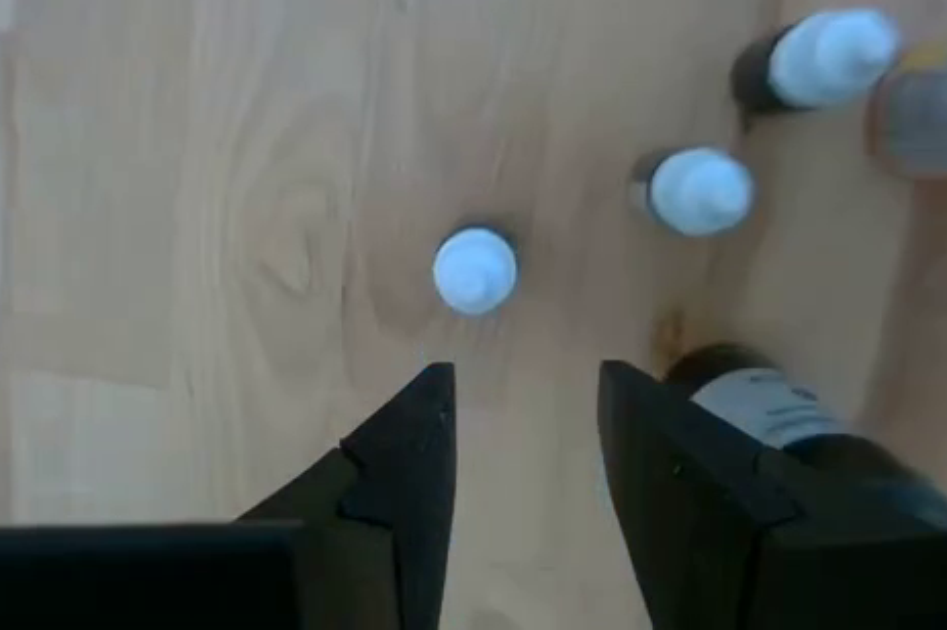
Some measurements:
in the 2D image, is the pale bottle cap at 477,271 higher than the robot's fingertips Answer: yes
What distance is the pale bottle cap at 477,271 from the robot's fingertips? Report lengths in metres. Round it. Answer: 0.04 metres
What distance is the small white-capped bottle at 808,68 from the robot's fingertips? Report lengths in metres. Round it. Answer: 0.08 metres
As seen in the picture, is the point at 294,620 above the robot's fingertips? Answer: no
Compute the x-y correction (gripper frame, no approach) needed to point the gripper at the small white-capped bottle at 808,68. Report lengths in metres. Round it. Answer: 0.06 metres to the right, 0.05 metres up
